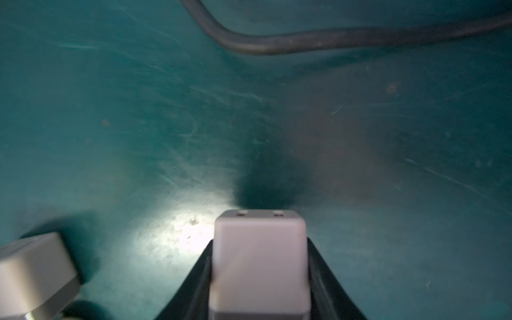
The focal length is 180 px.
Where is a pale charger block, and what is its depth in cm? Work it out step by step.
Position in the image: (242, 256)
Opposite edges: (211, 264), (307, 264)
Size in pixels = 307 - 211 = 96 px
True size ≈ 3.8 cm
Depth = focal length × true size / size in pixels = 180 × 3.8 / 96 = 7.1 cm
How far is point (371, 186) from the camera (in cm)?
11.0
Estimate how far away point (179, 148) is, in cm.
11.1
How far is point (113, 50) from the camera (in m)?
0.10
